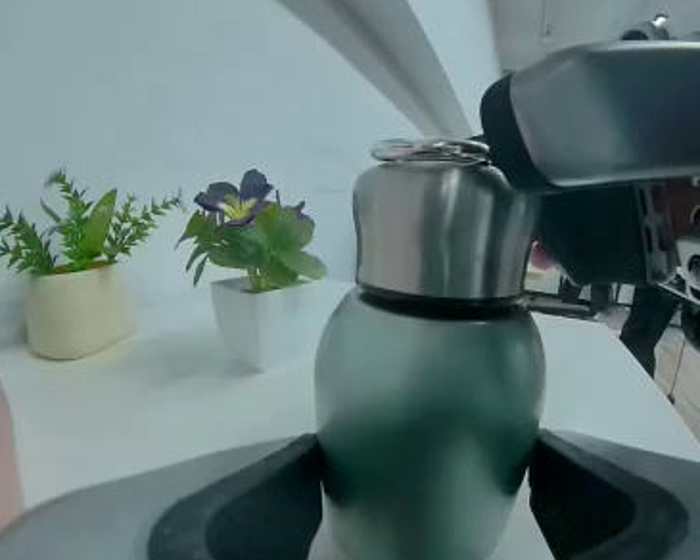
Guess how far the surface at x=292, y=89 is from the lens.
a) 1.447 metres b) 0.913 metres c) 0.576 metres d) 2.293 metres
c
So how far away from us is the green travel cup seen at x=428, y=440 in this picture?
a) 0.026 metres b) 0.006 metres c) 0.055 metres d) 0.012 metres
c
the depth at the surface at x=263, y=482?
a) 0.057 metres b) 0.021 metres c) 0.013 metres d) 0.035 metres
a
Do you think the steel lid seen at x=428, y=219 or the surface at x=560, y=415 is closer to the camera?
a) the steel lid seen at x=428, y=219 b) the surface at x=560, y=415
a
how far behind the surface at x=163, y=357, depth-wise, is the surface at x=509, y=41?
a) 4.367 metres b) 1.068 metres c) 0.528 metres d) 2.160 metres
d
